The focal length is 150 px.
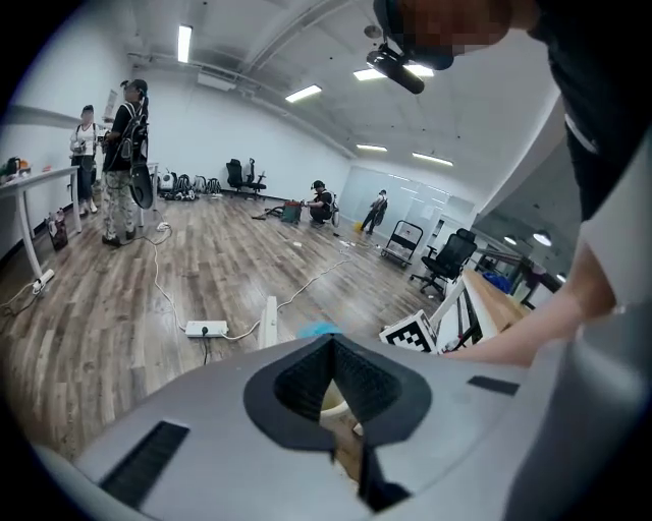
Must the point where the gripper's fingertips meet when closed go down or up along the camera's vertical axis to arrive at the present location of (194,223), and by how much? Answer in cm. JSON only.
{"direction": "up", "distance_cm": 53.8}

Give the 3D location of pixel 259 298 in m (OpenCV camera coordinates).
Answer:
(-0.496, 0.295, 1.032)

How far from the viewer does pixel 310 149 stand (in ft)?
16.688

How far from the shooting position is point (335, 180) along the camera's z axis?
261.28 inches

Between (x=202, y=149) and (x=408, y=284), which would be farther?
(x=202, y=149)

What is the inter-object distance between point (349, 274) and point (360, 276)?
150mm

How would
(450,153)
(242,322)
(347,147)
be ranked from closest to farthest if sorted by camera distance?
1. (242,322)
2. (450,153)
3. (347,147)

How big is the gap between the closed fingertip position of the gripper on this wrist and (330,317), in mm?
1064

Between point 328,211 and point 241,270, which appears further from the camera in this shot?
point 328,211

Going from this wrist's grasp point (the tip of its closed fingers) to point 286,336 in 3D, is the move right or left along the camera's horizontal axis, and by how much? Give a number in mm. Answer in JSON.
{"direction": "left", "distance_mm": 252}

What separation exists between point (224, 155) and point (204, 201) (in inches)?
76.75

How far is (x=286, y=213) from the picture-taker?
10.323ft

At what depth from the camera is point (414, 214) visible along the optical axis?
5.154 meters

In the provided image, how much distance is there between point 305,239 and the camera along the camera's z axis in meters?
2.502

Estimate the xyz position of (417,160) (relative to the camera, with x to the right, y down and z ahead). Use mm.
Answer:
(3339, -3677, 4710)

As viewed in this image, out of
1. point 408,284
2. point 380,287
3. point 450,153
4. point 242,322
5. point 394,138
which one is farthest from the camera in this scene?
point 394,138

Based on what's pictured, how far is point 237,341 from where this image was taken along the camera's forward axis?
0.691m

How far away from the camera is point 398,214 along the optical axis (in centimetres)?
549.7

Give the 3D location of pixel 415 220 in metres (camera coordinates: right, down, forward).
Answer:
(3.227, -1.400, 5.169)

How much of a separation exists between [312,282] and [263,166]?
4846 mm

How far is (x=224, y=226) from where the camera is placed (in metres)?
1.962

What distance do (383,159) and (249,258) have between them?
21.467 feet

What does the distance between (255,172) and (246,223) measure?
318.2 cm

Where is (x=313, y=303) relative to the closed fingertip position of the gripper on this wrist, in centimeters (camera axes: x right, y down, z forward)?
(-12.6, 31.1, 107.3)

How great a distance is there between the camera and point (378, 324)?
47.18 inches

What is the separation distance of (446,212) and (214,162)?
25.074 feet
